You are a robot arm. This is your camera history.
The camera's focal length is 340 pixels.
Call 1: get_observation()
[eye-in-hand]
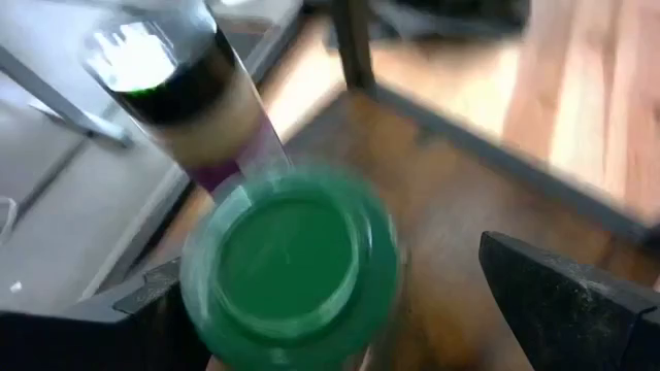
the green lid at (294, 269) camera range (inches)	2.5
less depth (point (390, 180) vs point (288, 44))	point (390, 180)
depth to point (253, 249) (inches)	2.7
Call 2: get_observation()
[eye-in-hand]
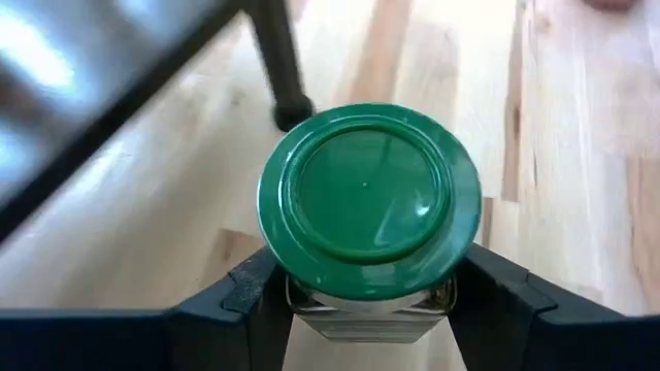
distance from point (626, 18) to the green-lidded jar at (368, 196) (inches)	12.9
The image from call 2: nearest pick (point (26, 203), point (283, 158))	point (283, 158)
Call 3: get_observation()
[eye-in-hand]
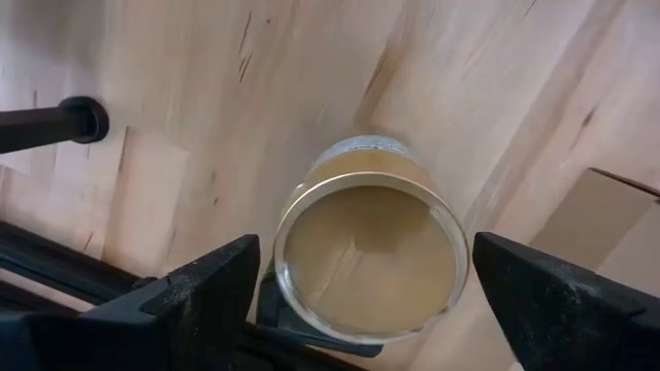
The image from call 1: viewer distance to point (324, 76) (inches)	16.0
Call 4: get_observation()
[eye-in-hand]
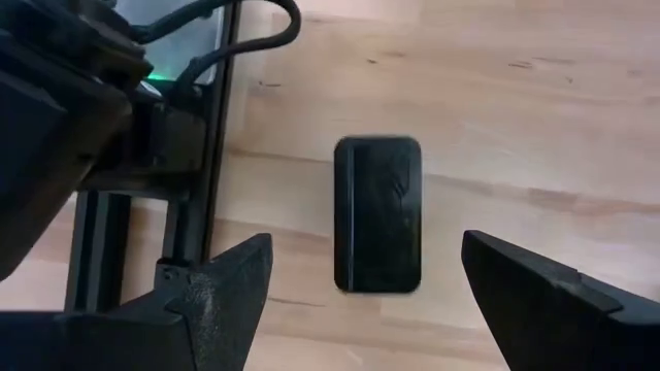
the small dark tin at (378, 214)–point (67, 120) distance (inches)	3.6
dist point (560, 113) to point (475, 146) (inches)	2.0
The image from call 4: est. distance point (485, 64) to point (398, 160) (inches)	4.7
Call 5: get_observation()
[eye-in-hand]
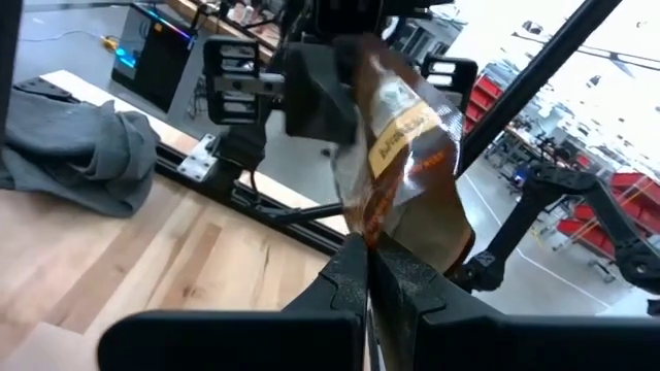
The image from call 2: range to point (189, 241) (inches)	8.0
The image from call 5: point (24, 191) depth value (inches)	18.2
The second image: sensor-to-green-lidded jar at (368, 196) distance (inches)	2.8
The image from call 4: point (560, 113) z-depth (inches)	7.6
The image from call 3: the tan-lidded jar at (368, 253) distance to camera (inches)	4.0
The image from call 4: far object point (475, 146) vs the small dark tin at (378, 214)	point (475, 146)
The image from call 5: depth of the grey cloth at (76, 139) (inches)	19.7
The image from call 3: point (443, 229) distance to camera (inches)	3.8
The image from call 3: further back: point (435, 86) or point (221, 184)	point (221, 184)
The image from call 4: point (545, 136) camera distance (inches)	7.6
